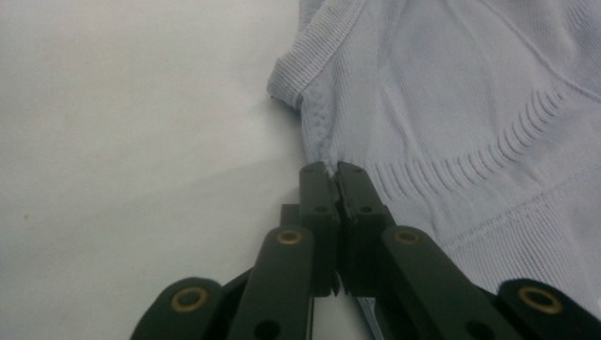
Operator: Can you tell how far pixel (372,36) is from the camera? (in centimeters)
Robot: 13.5cm
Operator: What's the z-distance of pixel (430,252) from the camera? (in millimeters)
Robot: 65mm
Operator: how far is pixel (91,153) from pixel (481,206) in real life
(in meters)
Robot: 0.150m
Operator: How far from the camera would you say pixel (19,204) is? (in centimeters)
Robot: 8.7cm
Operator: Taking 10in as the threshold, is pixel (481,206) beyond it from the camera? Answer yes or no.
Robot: no
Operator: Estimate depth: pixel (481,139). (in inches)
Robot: 6.2in
